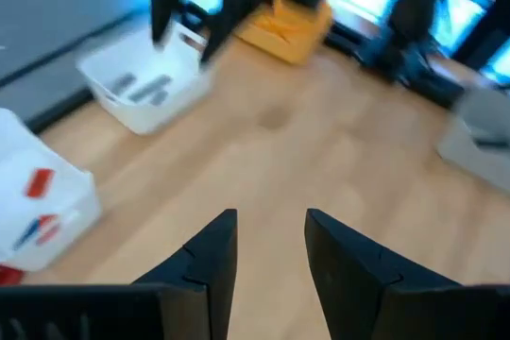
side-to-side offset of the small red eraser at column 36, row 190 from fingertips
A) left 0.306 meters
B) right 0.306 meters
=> A
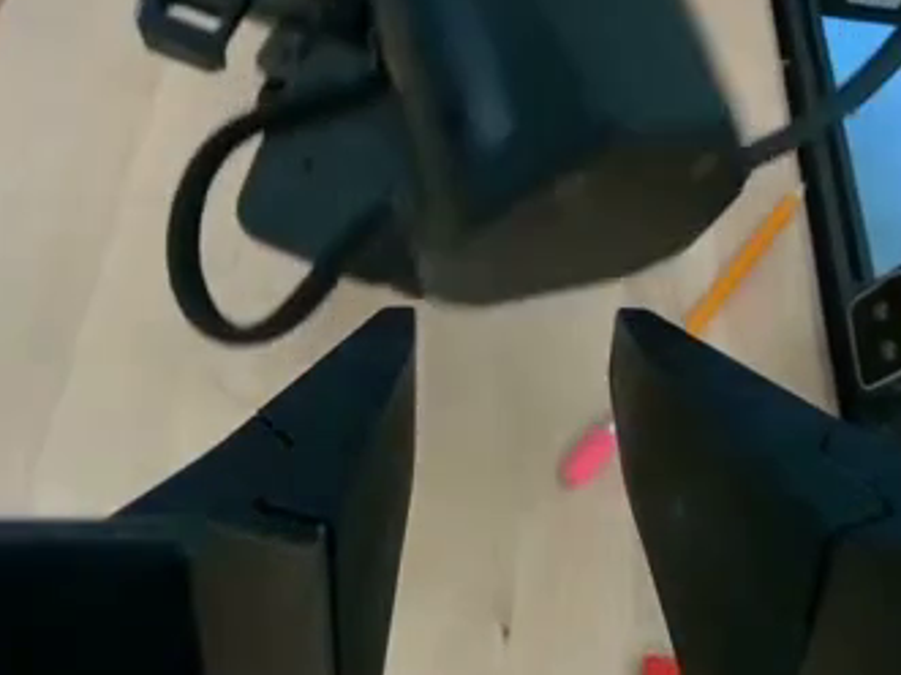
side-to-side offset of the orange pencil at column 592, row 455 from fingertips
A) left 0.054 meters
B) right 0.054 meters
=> B
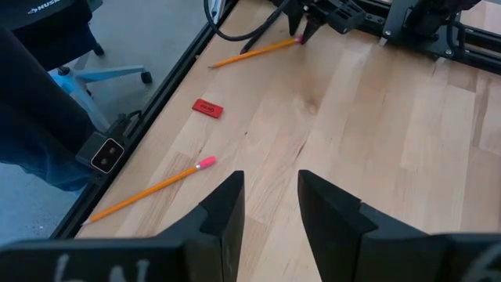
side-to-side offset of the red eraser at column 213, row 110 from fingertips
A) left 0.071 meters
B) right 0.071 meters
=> A
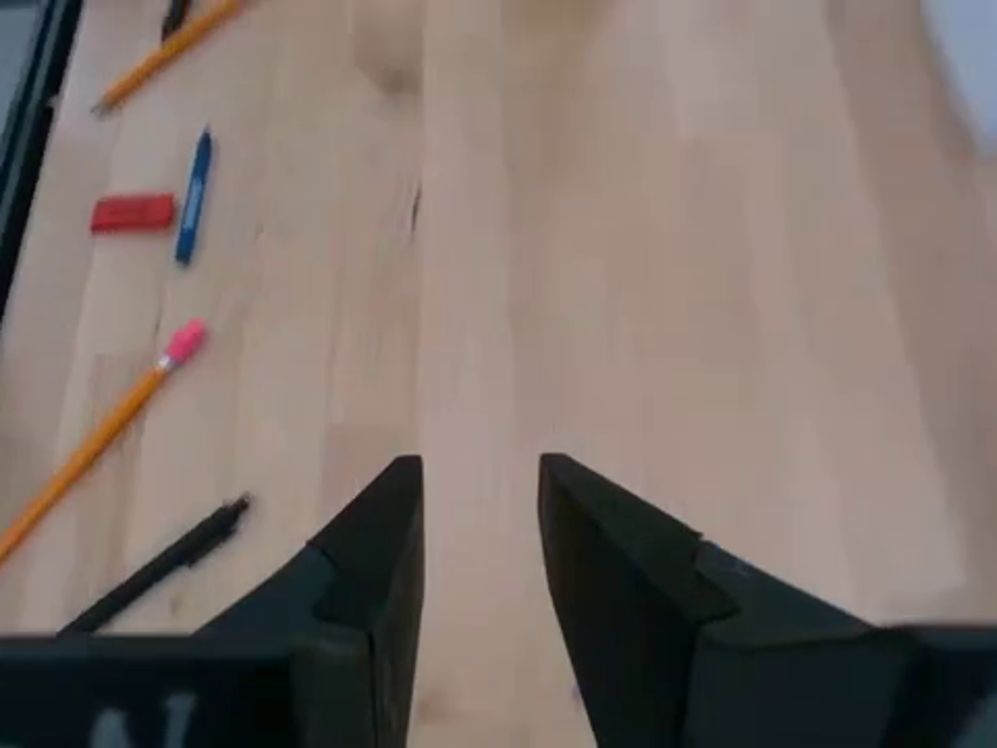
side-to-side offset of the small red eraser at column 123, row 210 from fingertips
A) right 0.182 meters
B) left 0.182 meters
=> B
